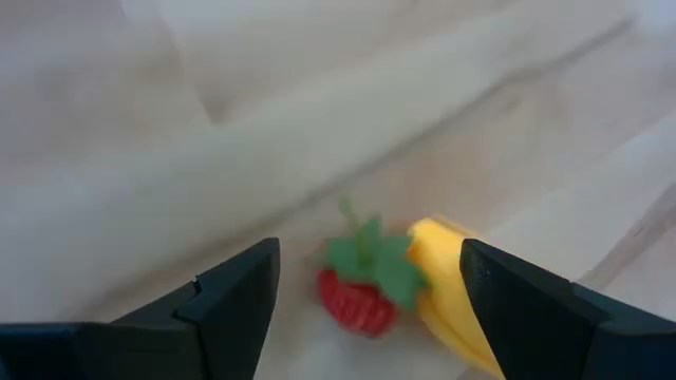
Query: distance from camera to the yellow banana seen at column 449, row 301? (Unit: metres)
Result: 0.115 metres
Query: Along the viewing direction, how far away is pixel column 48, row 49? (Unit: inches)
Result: 4.3 inches
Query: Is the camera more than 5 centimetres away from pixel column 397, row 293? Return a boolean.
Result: true
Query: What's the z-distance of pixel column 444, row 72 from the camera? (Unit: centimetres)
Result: 15.4 centimetres
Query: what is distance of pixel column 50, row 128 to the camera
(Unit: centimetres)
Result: 10.8 centimetres
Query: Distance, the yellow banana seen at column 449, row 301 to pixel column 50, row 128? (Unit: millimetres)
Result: 141 millimetres
